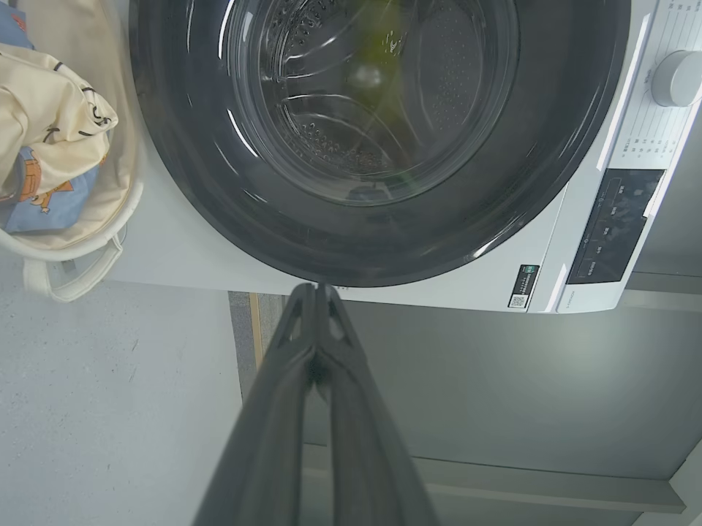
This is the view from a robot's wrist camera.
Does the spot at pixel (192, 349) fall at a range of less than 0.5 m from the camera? No
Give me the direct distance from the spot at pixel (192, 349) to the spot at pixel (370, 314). 0.738 m
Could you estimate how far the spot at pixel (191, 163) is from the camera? 0.401 m
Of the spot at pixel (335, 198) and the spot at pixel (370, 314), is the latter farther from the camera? Yes
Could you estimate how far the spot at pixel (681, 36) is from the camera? 0.363 m
